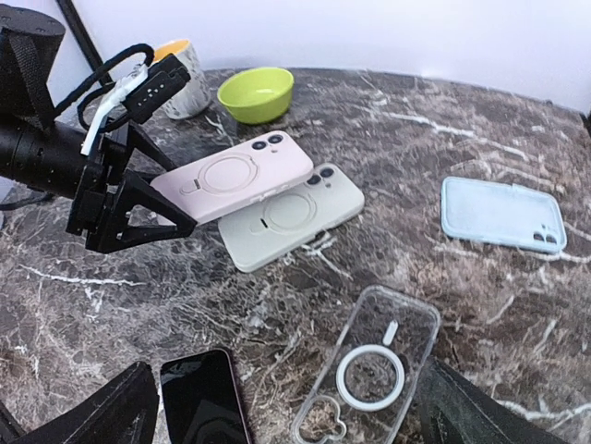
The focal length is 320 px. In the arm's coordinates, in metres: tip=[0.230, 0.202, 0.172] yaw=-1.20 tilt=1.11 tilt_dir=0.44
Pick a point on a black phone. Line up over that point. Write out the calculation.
Black phone: at (204, 412)
Where the gripper would land: (318, 411)
Error right in the image ≈ -0.095 m
Error up in the image ≈ -0.003 m
Image right, in the arm's axes = (cos(yaw), sin(yaw)) = (cos(-1.20), sin(-1.20)) = (0.362, -0.932)
Image up, in the arm's axes = (-sin(yaw), cos(yaw)) = (0.932, 0.362)
Move = error right × image right + error up × image up = -0.095 × (0.362, -0.932) + (-0.003) × (0.932, 0.362) = (-0.037, 0.087) m
New position = tip + move = (0.230, 0.202) + (-0.037, 0.087) = (0.193, 0.289) m
Distance to move = √((-0.037)² + 0.087²) = 0.095 m
Lined up before moving (within 0.02 m)? 0.095 ≥ 0.02, so no
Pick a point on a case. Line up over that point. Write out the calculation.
Case: at (518, 216)
Where the gripper would land: (318, 411)
Error right in the image ≈ 0.233 m
Error up in the image ≈ 0.160 m
Image right, in the arm's axes = (cos(yaw), sin(yaw)) = (cos(-1.20), sin(-1.20)) = (0.362, -0.932)
Image up, in the arm's axes = (-sin(yaw), cos(yaw)) = (0.932, 0.362)
Move = error right × image right + error up × image up = 0.233 × (0.362, -0.932) + 0.160 × (0.932, 0.362) = (0.233, -0.159) m
New position = tip + move = (0.230, 0.202) + (0.233, -0.159) = (0.463, 0.043) m
Distance to move = √(0.233² + (-0.159)²) = 0.282 m
Lined up before moving (within 0.02 m)? 0.282 ≥ 0.02, so no
